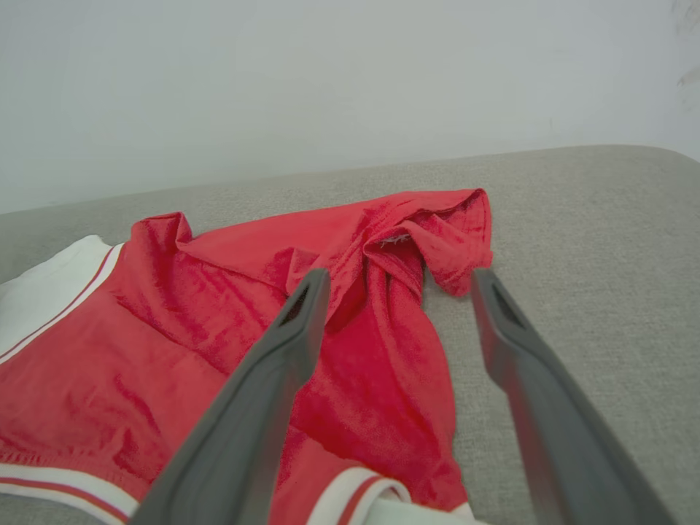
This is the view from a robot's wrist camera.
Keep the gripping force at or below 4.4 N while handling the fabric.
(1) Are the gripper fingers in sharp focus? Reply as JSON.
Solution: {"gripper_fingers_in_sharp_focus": false}
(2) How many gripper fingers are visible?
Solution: Two fingers
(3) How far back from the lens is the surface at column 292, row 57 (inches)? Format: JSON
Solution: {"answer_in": 20.0}
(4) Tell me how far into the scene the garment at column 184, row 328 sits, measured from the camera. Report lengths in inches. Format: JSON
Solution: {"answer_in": 9.8}
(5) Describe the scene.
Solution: A crumpled red garment with white and red striped trim lies on a grey surface. Two dark grey gripper fingers reach in from the bottom of the view. A plain pale wall is behind the surface.
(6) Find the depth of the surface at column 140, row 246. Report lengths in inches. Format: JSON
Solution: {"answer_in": 11.7}
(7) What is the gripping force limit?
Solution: The gripping force limit is 4.4 N.
